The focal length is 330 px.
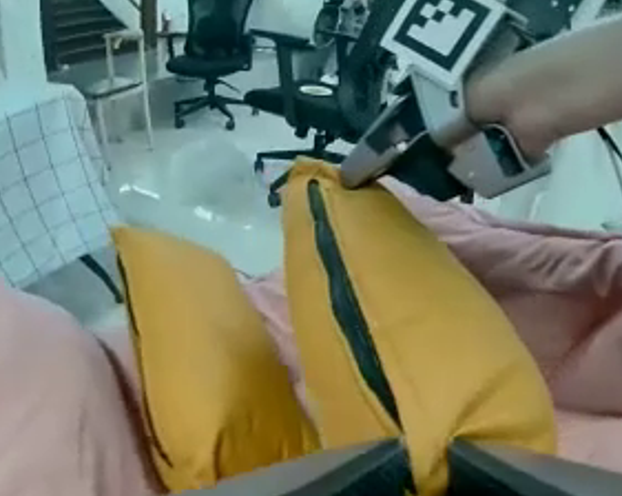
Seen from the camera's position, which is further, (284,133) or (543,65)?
(284,133)

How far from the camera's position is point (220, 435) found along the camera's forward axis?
25.0 centimetres

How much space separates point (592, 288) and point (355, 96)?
4.108 feet

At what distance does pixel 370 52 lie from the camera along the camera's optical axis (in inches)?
48.87

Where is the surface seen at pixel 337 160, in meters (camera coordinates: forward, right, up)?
(1.718, 0.124, 0.447)

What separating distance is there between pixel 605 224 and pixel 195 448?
1313mm

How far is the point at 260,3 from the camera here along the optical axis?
405.8 centimetres

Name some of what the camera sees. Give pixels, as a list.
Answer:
- fabric (386, 328)

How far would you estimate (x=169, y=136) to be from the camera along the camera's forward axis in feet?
7.454

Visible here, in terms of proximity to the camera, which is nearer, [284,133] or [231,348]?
[231,348]

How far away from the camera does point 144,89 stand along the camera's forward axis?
1.863 m

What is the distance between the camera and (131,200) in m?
1.625

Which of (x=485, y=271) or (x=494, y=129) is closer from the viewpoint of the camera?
(x=494, y=129)

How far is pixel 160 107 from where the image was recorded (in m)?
2.644

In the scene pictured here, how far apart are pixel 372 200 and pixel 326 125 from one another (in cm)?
126.1

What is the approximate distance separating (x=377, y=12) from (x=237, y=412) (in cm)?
133.7

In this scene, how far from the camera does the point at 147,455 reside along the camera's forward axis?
0.269m

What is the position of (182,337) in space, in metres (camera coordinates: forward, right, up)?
(0.326, -0.127, -0.083)
